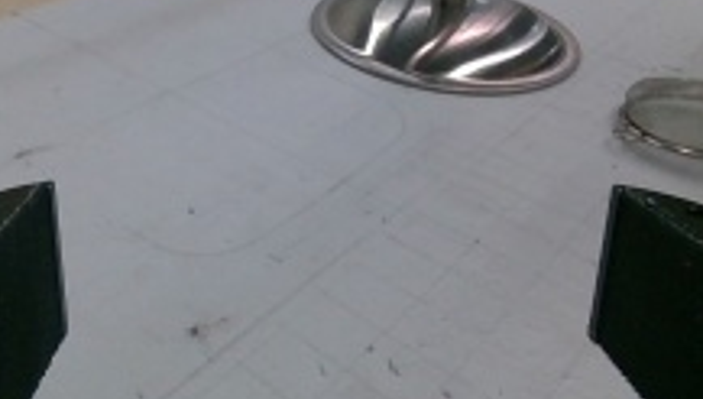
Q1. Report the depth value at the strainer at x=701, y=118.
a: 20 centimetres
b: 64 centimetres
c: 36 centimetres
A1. c

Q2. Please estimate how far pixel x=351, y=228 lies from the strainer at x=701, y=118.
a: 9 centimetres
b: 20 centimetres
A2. b

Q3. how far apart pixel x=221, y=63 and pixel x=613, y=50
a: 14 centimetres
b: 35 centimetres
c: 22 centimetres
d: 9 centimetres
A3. c

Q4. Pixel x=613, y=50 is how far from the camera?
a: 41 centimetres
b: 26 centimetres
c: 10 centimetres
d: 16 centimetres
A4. a

